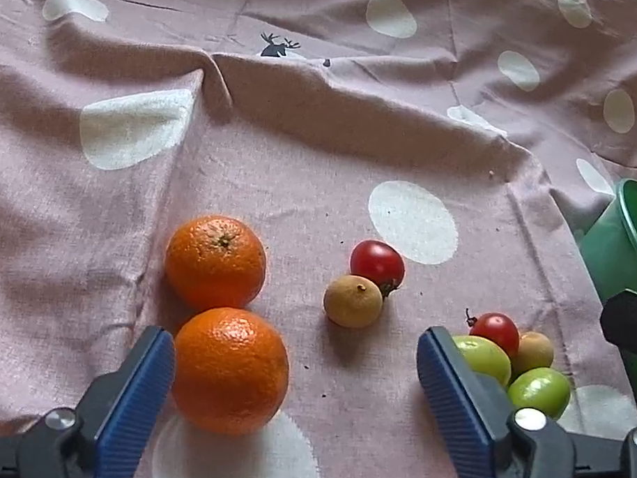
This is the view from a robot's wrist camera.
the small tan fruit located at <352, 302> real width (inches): 1
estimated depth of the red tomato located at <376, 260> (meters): 0.21
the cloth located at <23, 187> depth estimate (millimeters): 182
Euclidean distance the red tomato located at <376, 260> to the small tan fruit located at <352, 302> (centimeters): 3
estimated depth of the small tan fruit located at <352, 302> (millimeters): 192
